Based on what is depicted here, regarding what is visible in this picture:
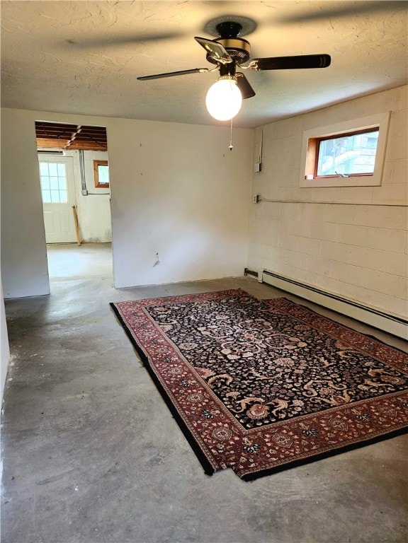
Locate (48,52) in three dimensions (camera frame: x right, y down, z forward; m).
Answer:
(-1.09, -1.54, 2.32)

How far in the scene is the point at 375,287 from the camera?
3.48 meters

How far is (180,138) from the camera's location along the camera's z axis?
191 inches

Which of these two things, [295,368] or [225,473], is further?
[295,368]

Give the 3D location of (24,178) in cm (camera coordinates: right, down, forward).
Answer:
(-230, -119, 423)

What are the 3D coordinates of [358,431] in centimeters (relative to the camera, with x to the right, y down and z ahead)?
(91, 95, 196)

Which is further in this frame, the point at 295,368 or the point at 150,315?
the point at 150,315

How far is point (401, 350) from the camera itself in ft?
9.80

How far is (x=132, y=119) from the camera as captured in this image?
452 cm

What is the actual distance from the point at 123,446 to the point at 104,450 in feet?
0.33

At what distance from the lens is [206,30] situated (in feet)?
6.62

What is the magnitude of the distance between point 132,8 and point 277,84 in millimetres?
1647

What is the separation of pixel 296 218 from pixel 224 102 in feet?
9.08

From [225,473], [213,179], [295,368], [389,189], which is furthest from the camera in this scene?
[213,179]

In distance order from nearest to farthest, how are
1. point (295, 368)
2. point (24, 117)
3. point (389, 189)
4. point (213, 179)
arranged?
point (295, 368) < point (389, 189) < point (24, 117) < point (213, 179)

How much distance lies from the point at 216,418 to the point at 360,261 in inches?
97.8

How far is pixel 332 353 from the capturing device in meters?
2.94

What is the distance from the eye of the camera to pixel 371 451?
1.83 m

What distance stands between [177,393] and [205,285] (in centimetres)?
282

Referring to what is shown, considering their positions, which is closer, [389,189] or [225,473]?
[225,473]

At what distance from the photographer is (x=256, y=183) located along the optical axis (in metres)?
5.31

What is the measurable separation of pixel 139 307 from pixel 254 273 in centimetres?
226

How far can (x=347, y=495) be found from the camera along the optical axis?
1.56m
